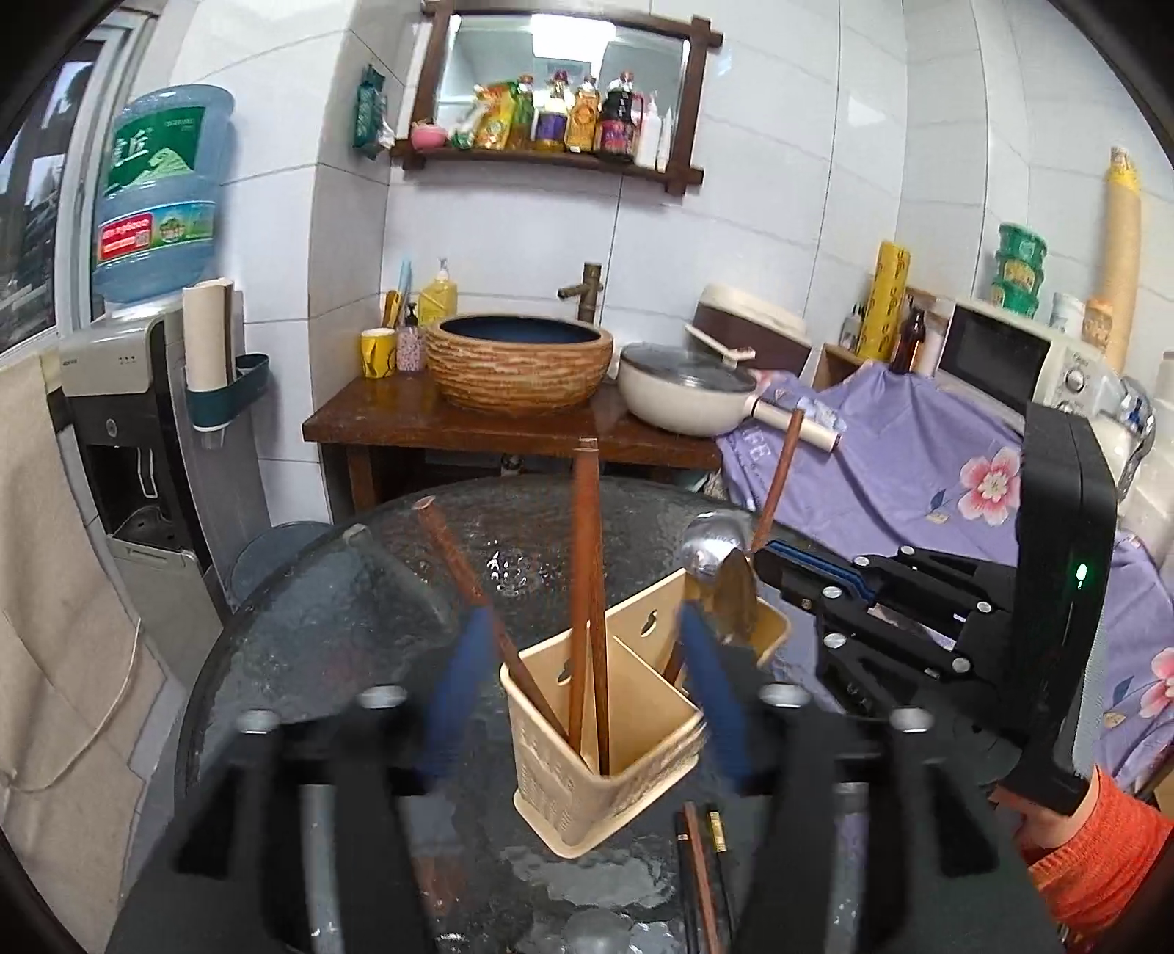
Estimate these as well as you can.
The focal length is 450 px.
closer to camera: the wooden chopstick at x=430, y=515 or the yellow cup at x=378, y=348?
The wooden chopstick.
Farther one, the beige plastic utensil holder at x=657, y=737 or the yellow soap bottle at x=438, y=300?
The yellow soap bottle.
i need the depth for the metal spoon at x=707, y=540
Around 254 millimeters.
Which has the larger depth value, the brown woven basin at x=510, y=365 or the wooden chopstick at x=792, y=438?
The brown woven basin.
